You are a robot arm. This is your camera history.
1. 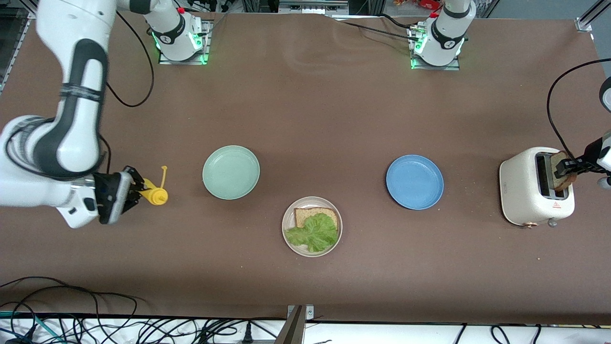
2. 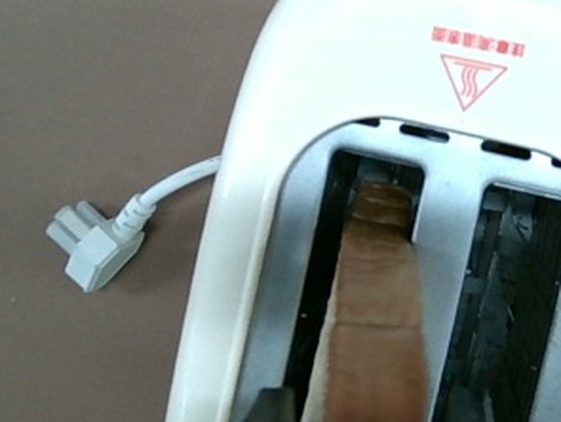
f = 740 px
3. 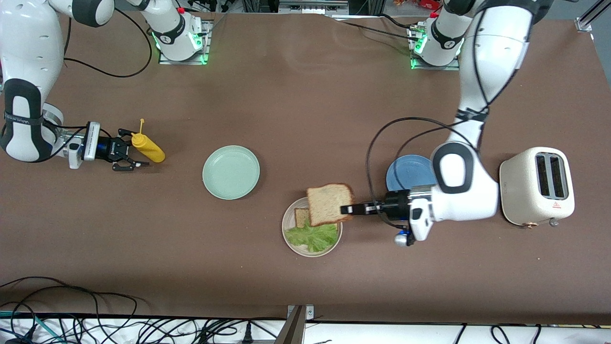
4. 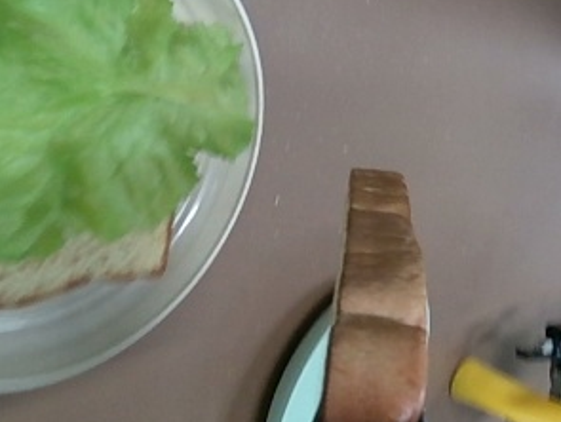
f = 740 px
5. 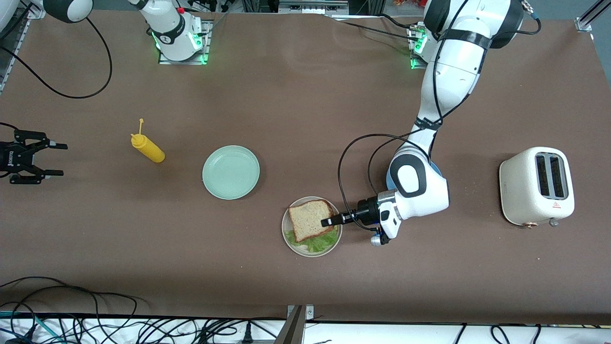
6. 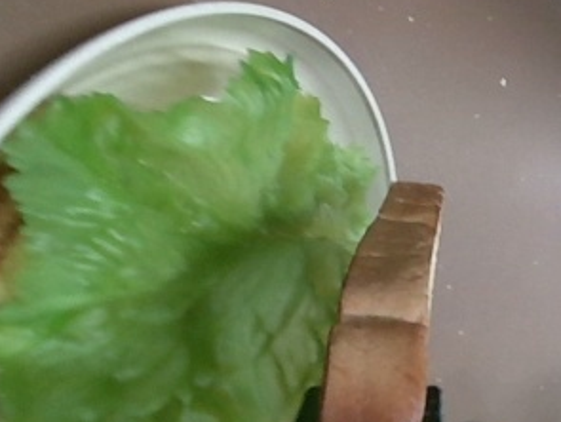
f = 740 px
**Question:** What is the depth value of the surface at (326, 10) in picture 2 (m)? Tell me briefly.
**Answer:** Roughly 0.189 meters.

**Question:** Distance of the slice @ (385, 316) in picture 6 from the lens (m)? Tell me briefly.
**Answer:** 0.145 meters, roughly.

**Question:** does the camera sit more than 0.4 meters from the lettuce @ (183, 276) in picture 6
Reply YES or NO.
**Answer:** NO

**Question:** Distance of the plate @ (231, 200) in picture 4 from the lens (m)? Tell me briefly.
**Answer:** That's 0.418 meters.

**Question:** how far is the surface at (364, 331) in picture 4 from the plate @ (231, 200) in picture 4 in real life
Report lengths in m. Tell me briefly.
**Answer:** Around 0.280 meters, point to point.

